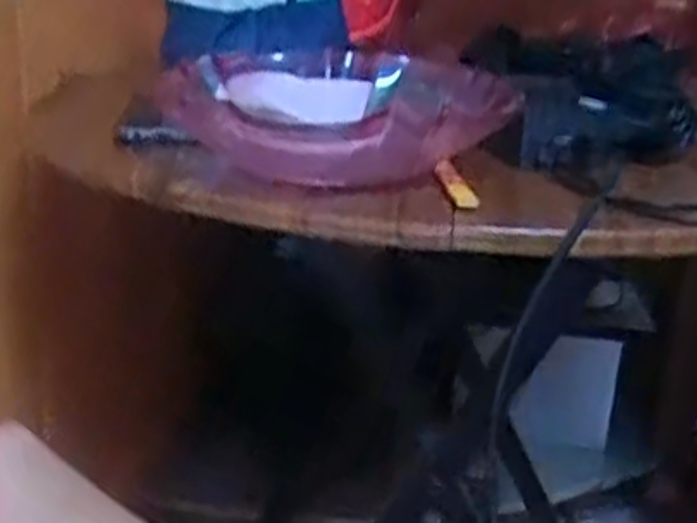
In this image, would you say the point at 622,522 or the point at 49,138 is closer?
the point at 49,138

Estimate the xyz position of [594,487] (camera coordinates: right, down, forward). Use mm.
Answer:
(397, 365, 1604)

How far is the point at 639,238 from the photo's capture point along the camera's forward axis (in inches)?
23.42

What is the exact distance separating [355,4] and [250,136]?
3.396 ft

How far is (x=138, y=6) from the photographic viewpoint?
1288 mm

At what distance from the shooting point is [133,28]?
131.2 centimetres

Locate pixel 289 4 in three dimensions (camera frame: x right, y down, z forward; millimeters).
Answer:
(-61, -270, 1029)

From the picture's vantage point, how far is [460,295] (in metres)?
0.704

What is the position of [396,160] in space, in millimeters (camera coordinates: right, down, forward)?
(32, -67, 653)

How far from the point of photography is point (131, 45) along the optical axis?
1.327 metres

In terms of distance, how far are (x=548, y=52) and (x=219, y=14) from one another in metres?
0.527

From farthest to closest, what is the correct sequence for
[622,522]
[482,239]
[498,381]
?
[622,522] → [498,381] → [482,239]

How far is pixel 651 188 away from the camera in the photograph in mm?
730

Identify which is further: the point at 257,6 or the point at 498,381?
the point at 257,6

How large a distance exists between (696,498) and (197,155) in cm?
115.4

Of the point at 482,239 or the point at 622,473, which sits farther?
the point at 622,473

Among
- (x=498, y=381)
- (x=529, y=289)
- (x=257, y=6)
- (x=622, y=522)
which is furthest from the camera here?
(x=622, y=522)

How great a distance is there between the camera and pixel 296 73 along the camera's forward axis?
835mm

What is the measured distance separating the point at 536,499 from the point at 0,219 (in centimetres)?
83.8

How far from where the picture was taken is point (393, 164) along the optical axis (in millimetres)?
654

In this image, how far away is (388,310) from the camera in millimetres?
769

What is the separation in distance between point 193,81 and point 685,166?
0.375 m
